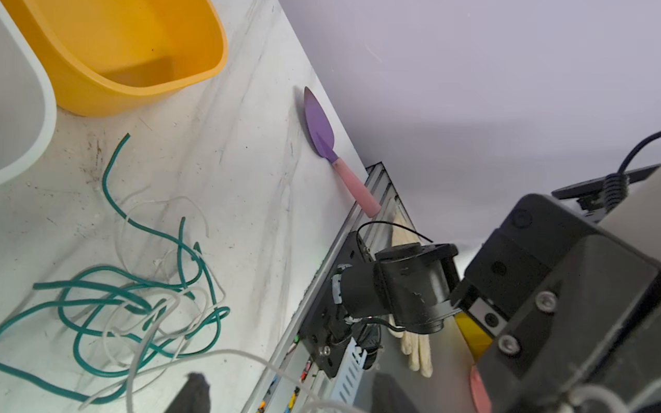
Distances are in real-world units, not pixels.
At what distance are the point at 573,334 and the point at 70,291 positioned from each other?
0.27 meters

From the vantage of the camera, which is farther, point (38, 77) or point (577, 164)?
point (577, 164)

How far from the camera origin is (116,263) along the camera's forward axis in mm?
246

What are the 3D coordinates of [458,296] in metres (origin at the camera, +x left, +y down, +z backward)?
(-0.062, 0.041, -0.181)

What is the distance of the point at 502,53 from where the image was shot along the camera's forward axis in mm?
561

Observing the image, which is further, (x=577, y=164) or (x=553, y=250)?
(x=577, y=164)

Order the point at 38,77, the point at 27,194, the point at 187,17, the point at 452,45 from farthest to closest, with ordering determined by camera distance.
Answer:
the point at 452,45
the point at 187,17
the point at 27,194
the point at 38,77

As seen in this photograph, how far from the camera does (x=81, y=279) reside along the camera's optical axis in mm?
225

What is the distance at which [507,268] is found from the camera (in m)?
0.16

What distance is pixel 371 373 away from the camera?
1.590ft

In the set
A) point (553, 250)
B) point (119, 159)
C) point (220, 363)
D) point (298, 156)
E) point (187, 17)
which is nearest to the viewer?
point (553, 250)

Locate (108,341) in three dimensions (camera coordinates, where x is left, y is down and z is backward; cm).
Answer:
(15.3, 8.7, -22.9)

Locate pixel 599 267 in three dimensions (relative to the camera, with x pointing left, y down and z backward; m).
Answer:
(-0.084, 0.018, -0.121)

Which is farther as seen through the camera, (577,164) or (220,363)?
(577,164)

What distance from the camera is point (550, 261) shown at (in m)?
0.15

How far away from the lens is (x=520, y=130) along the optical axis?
608mm

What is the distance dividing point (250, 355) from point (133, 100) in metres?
0.23

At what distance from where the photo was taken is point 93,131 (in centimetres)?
25.6

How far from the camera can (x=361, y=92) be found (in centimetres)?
66.2

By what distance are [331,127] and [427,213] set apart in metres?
0.30

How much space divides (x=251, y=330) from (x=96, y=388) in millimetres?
139

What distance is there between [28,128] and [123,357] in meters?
0.15

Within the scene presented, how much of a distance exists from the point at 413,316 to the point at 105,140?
32.6 cm
